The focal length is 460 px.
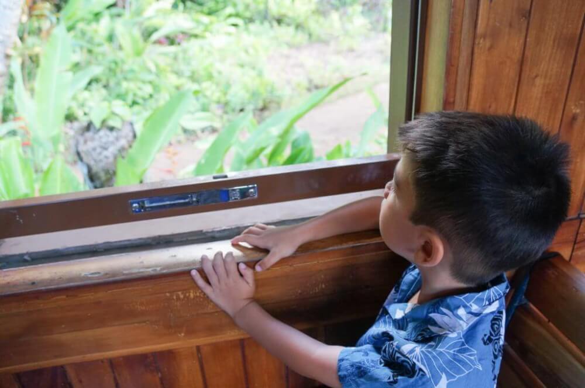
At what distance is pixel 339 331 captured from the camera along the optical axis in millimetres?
944

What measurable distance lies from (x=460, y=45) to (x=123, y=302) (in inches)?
27.5

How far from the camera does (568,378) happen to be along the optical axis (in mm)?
796

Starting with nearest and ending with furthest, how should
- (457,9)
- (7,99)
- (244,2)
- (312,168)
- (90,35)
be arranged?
1. (457,9)
2. (312,168)
3. (7,99)
4. (90,35)
5. (244,2)

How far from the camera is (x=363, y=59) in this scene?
14.8 ft

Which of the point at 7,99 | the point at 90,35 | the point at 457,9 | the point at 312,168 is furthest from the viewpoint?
the point at 90,35

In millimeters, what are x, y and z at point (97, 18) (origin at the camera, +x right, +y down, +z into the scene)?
(-1283, -1156, 3008)

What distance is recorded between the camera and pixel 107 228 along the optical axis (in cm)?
89

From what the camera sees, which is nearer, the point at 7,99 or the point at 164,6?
the point at 7,99

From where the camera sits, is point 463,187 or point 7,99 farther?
point 7,99

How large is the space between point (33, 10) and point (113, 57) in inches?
23.9

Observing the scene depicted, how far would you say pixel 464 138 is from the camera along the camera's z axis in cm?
56

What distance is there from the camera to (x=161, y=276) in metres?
0.75

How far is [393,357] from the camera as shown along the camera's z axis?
61cm

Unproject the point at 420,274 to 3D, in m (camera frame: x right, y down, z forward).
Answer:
(0.21, 0.13, 0.76)

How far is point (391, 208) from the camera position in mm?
656

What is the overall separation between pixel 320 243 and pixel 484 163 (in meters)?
0.34

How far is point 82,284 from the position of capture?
722 millimetres

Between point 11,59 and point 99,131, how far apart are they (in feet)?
1.52

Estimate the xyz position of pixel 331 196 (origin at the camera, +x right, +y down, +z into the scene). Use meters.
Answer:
(0.09, 0.01, 1.02)

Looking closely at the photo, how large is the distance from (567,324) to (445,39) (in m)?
0.55

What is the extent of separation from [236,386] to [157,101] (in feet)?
8.68
